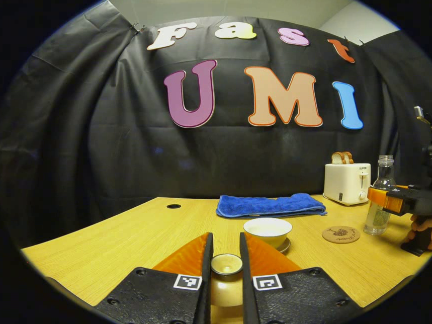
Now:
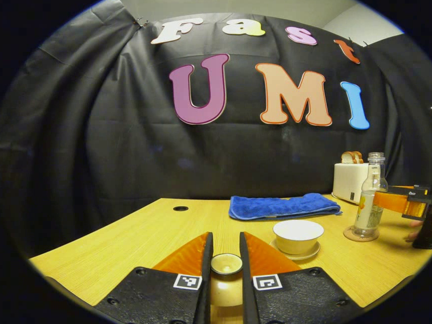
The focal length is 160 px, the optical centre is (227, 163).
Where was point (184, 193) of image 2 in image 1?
[179, 193]
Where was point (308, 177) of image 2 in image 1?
[298, 178]
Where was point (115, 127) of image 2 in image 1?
[114, 130]
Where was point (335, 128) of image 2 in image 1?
[326, 129]
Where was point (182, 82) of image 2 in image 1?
[176, 88]
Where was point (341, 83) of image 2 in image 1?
[334, 83]
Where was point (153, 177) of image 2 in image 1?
[150, 177]
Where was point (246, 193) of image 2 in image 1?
[237, 193]
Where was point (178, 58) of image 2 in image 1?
[173, 63]
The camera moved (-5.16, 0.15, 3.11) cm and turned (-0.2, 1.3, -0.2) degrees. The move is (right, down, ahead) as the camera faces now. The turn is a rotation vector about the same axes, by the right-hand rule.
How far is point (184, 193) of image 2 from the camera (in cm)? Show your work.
In image 1: (179, 193)
Lens distortion: too large to triangulate
Estimated depth ≈ 66.4 cm
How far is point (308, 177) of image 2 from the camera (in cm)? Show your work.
In image 1: (298, 178)
Lens distortion: too large to triangulate
Estimated depth ≈ 61.4 cm
